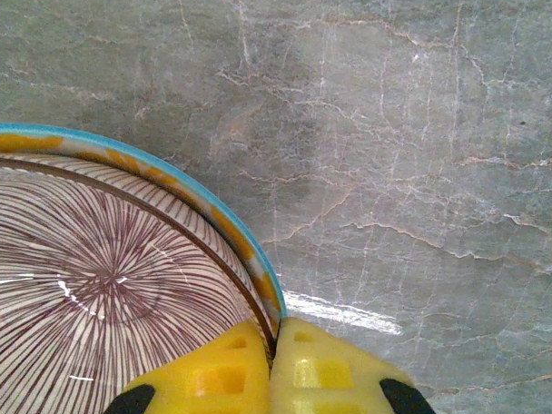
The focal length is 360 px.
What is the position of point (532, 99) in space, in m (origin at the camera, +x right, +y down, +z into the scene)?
(0.097, -0.041, 0.135)

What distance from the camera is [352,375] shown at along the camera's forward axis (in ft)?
0.223

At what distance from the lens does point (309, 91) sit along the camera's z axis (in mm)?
129

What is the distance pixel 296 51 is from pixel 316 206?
5.9cm

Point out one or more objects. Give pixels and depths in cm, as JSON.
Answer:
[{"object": "striped bowl", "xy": [95, 289], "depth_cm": 13.3}]

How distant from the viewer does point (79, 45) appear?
11.8cm

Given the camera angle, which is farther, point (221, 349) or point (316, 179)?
point (316, 179)

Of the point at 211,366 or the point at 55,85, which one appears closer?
the point at 211,366

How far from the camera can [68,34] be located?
0.116 metres

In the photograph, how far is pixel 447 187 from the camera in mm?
146

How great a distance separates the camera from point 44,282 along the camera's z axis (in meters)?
0.125

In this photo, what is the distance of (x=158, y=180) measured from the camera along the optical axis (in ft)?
0.280

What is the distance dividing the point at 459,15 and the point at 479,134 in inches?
1.73

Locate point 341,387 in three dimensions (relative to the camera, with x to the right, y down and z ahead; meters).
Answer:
(0.013, 0.036, 0.071)

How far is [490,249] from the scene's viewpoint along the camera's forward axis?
15.8 centimetres

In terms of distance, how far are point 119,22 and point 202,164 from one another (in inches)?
2.13

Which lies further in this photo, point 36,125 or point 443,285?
point 443,285

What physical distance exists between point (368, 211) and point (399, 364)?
88 mm
